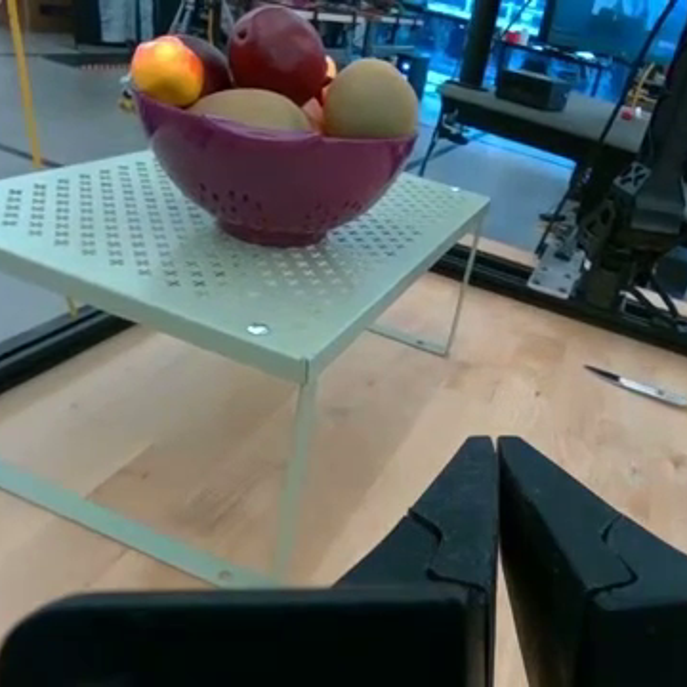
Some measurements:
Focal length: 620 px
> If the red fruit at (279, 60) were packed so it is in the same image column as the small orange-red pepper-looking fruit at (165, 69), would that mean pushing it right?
no
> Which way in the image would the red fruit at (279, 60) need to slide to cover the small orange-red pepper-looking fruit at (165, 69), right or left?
left
